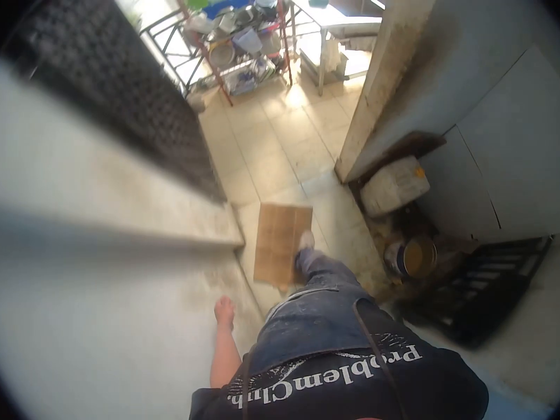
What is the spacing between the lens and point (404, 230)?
177.7cm

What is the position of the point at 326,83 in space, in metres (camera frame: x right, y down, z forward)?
(0.424, -1.192, 1.736)

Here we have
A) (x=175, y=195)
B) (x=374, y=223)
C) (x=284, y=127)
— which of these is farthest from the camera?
(x=284, y=127)

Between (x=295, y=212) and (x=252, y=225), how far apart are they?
33.9 cm

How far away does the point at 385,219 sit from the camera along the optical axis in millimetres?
1483

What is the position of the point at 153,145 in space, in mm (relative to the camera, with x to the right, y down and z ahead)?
(-480, -247, 689)

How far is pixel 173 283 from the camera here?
2.217ft

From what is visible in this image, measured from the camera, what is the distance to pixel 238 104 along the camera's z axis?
1.858m

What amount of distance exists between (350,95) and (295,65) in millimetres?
663

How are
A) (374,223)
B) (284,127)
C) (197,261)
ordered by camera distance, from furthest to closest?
(284,127), (374,223), (197,261)

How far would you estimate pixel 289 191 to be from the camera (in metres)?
1.630

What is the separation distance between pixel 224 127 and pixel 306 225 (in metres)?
1.180

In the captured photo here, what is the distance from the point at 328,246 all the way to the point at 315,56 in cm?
152.1

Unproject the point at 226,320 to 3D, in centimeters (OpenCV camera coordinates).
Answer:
(-17.8, 35.8, 61.7)

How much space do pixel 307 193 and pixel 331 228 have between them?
0.313 m

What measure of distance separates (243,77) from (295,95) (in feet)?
1.784

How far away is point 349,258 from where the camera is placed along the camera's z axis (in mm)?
1502

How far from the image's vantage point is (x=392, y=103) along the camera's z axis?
24.55 inches

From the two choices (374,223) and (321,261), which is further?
(374,223)

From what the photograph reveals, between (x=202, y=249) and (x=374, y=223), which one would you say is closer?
(x=202, y=249)

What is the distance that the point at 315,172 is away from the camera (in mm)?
1647

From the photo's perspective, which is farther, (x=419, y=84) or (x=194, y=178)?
(x=194, y=178)

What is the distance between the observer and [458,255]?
1.317m
